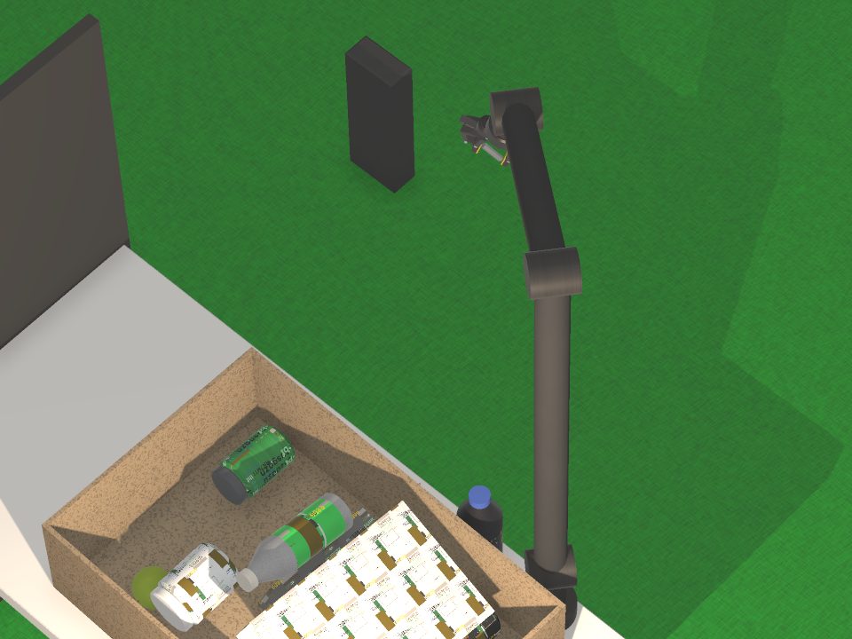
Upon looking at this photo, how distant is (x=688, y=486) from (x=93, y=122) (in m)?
1.295

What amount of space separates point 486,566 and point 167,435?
0.484m

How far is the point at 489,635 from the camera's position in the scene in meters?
5.017

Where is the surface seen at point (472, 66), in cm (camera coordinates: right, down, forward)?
(8.1, -44.3, 641.3)

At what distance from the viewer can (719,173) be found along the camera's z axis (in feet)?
20.596

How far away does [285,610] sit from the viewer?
483.8cm

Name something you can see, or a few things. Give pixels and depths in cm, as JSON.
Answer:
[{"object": "jar", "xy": [253, 464], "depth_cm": 515.3}, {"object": "box", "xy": [379, 591], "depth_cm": 490.3}]

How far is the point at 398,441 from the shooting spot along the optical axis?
5984 mm

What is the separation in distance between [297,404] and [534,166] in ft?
2.082

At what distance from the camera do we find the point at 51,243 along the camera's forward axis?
5277 mm

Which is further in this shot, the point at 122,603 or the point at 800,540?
the point at 800,540

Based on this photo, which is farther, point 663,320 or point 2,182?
point 663,320

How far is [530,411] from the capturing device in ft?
19.730

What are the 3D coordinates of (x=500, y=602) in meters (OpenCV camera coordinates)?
(0.103, 0.389, 5.043)

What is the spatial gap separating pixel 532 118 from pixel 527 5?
67.19 inches

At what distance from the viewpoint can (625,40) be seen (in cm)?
644.1

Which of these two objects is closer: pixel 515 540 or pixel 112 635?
pixel 112 635

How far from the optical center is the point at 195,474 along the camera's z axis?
5.219 meters
